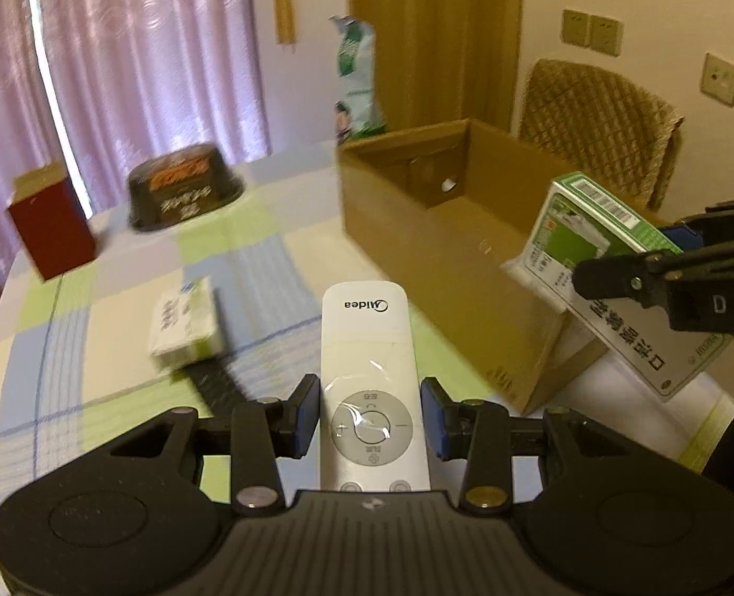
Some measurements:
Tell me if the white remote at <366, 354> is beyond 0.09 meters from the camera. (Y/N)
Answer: Y.
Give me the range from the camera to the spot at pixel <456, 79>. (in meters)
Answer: Roughly 0.835 meters.
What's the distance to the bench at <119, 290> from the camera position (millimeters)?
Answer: Roughly 456 millimeters.
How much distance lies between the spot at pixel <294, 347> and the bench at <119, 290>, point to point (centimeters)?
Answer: Roughly 27.9 centimeters.
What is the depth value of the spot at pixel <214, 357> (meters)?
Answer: Roughly 0.360 meters.
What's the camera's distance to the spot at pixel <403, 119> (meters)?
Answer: Roughly 0.842 meters.
